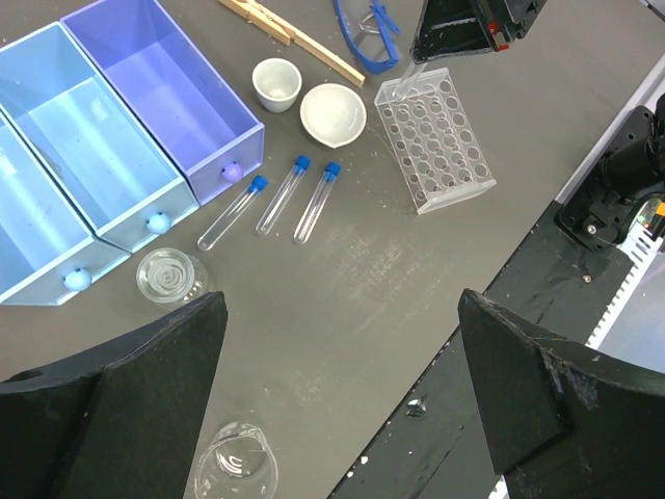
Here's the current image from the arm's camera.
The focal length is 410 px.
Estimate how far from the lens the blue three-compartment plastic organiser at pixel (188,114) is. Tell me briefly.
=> The depth is 15.5 inches.
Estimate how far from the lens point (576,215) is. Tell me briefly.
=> The depth is 17.2 inches.
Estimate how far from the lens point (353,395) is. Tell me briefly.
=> The depth is 14.7 inches.
